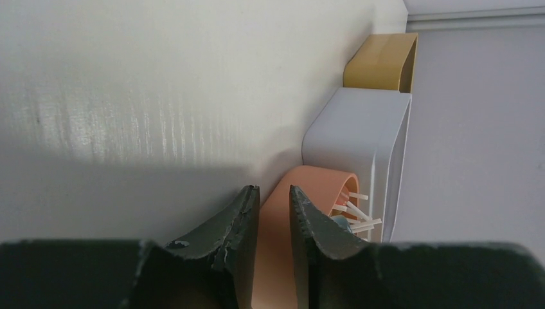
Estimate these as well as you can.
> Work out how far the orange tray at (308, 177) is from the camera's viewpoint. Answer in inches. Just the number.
7.0
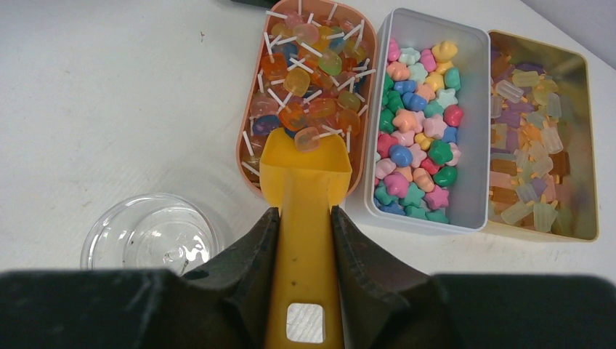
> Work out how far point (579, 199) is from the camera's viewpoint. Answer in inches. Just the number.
11.7
